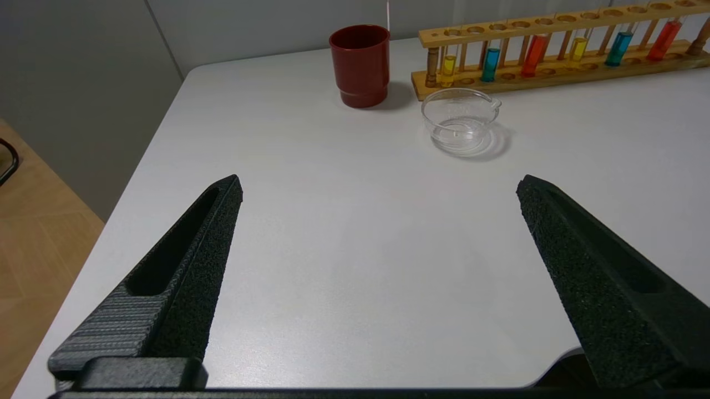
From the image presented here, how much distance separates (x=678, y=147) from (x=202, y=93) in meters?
0.65

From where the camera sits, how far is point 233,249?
363 mm

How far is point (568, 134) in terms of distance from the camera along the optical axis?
0.43 meters

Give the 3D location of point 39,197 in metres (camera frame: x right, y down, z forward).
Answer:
(-1.630, 0.001, 1.851)

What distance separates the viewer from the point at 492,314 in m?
0.29

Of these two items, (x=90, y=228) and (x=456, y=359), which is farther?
(x=90, y=228)

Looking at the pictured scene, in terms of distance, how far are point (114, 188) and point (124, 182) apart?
43 millimetres

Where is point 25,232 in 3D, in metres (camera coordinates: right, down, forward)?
(-1.546, 0.170, 1.685)

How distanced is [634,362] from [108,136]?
0.98m

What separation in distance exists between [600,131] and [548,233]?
1.337ft

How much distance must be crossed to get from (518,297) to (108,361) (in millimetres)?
303

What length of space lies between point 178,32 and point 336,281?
0.58m

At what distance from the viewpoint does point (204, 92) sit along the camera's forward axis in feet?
1.96

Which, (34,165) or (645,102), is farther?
(34,165)

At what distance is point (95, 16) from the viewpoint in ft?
2.05

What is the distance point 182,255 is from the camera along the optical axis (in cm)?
8.7

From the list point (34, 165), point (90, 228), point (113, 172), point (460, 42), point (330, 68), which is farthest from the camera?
point (34, 165)

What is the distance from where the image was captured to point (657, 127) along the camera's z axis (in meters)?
0.42

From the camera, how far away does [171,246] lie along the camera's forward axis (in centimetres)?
8.8

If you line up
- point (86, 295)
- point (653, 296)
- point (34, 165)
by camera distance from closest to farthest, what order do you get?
point (653, 296) → point (86, 295) → point (34, 165)

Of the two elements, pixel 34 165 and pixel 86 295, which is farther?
pixel 34 165

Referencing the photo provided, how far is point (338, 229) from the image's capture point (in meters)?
0.37

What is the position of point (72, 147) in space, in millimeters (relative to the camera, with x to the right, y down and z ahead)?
(-655, -117, 833)
